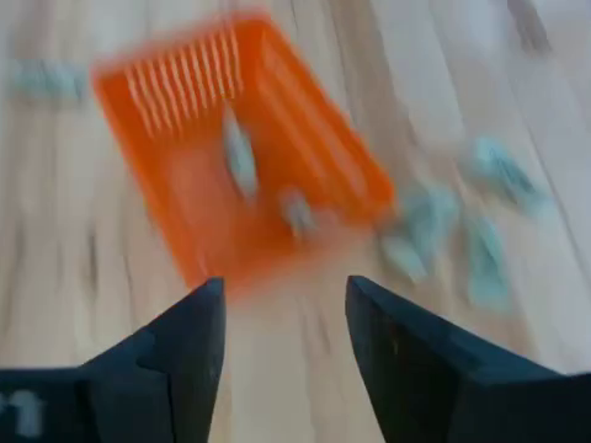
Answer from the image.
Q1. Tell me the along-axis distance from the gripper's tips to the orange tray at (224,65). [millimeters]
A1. 187 millimetres

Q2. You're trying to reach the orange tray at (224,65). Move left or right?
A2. Left

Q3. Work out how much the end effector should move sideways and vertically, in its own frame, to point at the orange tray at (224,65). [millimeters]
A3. 30 millimetres left; 65 millimetres up

